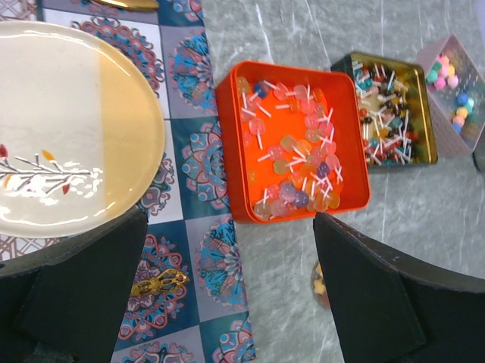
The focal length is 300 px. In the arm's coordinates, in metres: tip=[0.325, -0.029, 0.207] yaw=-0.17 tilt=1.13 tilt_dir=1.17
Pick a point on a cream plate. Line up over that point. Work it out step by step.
Cream plate: at (69, 128)
Going straight down, the gripper lands at: (158, 229)
Gap right in the image ≈ -0.094 m
Gap up in the image ≈ 0.094 m
Image right, in the arm's axes = (cos(yaw), sin(yaw)) = (cos(-0.17), sin(-0.17)) = (0.986, -0.169)
Image up, in the arm's axes = (-sin(yaw), cos(yaw)) = (0.169, 0.986)
Move = gap right * image right + gap up * image up = -0.094 * (0.986, -0.169) + 0.094 * (0.169, 0.986) = (-0.077, 0.109) m
Goal = tip + move = (0.325, -0.029) + (-0.077, 0.109) = (0.248, 0.080) m
Distance to move = sqrt((-0.077)^2 + 0.109^2) = 0.133 m
Lined up before the move (within 0.02 m)? 0.133 >= 0.02, so no
